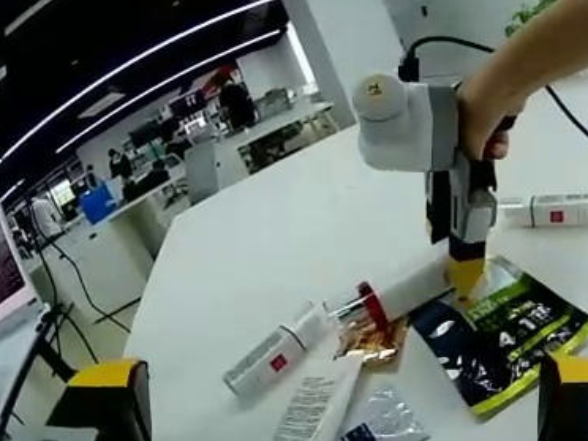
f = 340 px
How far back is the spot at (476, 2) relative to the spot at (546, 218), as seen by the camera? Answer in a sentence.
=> The range offset of the spot at (476, 2) beyond the spot at (546, 218) is 1.85 m.
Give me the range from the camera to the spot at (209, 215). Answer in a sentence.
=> The z-distance from the camera to the spot at (209, 215) is 0.96 m.
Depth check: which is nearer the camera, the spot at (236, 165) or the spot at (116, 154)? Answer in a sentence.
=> Between the spot at (236, 165) and the spot at (116, 154), the lens is nearest to the spot at (236, 165).
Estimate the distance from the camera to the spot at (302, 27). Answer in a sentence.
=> The photo places the spot at (302, 27) at a depth of 2.80 m.
